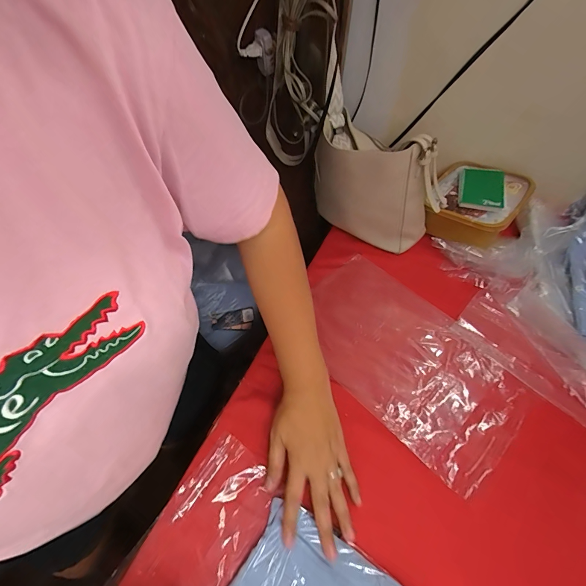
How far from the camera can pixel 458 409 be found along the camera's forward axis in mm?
484

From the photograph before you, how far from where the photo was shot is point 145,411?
1.025ft

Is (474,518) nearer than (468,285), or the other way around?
(474,518)

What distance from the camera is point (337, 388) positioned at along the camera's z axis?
504 mm

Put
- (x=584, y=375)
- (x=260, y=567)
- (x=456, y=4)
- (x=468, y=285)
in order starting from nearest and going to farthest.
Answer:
(x=260, y=567) → (x=456, y=4) → (x=584, y=375) → (x=468, y=285)

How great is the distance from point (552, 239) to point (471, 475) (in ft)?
1.528

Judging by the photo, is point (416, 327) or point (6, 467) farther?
point (416, 327)

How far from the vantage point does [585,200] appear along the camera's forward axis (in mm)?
693

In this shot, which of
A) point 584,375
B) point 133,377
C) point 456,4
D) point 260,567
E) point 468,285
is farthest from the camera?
point 468,285

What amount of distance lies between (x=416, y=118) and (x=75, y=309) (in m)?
0.815

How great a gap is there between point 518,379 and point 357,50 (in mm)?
671

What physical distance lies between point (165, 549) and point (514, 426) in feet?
1.560

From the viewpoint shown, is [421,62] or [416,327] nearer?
[416,327]

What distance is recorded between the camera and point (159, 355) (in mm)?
271

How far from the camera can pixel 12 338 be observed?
18.3 centimetres

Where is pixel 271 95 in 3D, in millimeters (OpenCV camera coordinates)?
(-44, -393, 655)

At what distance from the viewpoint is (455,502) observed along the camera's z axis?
40.9cm

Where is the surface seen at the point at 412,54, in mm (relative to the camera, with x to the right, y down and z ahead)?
(231, -462, 636)

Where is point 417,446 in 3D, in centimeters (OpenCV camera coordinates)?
(17.0, 21.0, 44.9)

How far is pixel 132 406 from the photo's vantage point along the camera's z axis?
28.6cm

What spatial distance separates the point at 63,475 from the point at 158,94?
28.6 cm

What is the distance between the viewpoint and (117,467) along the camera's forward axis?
331 millimetres

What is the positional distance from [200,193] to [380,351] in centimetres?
38.9
